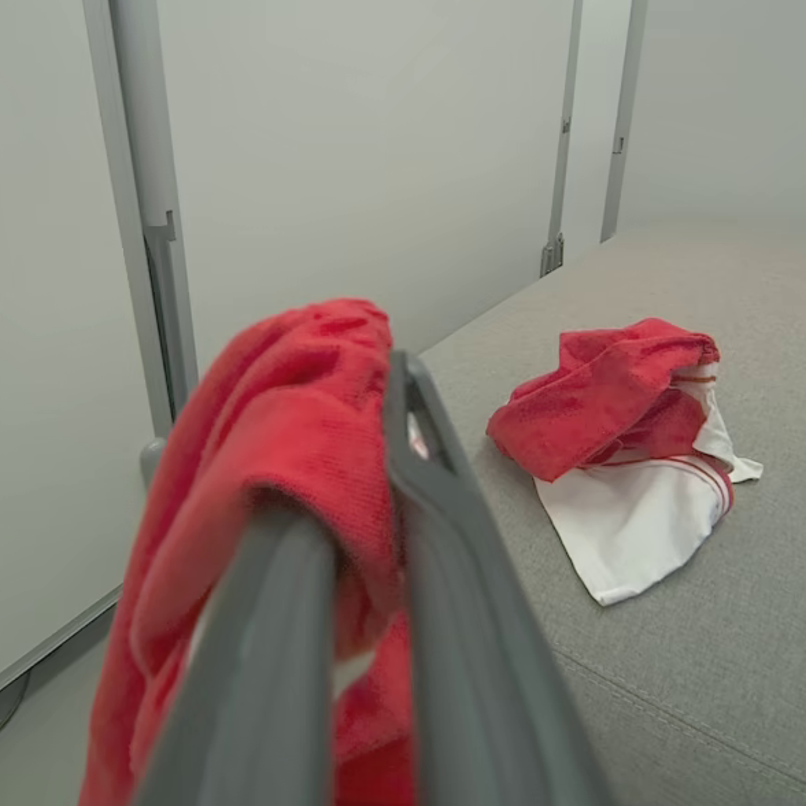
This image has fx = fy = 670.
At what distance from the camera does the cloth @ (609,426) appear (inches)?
around 17.1 inches
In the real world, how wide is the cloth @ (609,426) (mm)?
around 141 millimeters
